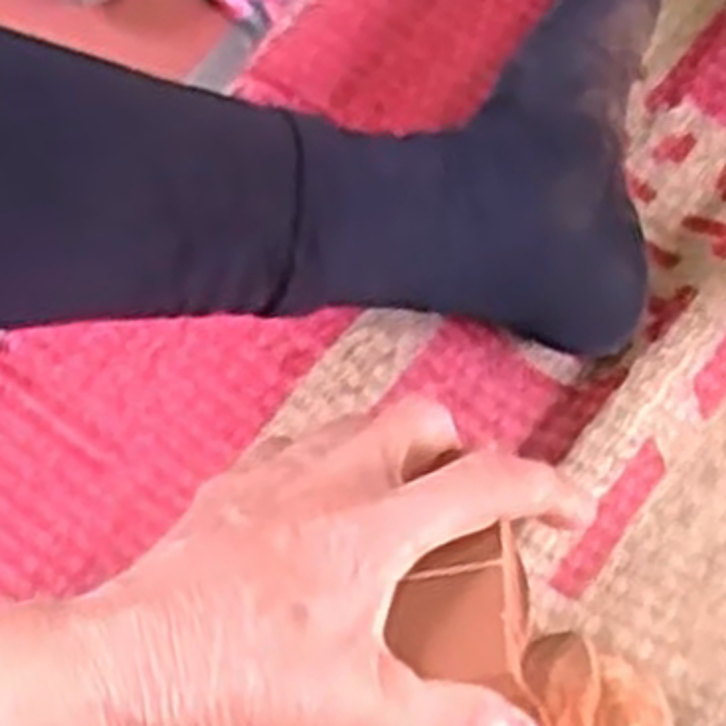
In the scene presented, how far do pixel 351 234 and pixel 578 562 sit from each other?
0.171 m

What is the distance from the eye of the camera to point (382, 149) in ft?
1.884

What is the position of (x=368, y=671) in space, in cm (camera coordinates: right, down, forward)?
(0.2, 8.2, 40.4)

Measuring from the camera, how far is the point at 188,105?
537 millimetres

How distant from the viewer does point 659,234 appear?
0.643m

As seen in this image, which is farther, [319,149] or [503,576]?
[319,149]

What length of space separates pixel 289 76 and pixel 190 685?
0.356 meters

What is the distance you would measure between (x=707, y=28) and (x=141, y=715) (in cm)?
42.2

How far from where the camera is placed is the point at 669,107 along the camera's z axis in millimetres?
657

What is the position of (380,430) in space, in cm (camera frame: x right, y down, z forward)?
(0.6, 2.0, 45.3)

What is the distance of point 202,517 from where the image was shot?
1.439 ft

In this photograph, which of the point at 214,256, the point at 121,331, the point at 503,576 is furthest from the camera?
the point at 121,331

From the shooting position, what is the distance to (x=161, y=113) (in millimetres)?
529

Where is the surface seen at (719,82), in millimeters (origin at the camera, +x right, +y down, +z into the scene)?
(159, -126, 649)

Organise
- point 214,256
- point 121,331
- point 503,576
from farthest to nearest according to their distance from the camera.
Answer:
point 121,331 > point 214,256 > point 503,576

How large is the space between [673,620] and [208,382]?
0.217m

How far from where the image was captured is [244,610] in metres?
0.401

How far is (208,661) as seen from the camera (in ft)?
1.289

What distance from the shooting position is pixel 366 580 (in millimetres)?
414

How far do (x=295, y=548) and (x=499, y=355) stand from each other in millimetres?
239

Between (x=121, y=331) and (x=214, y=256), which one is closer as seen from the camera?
(x=214, y=256)

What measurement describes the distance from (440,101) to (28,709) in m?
0.368
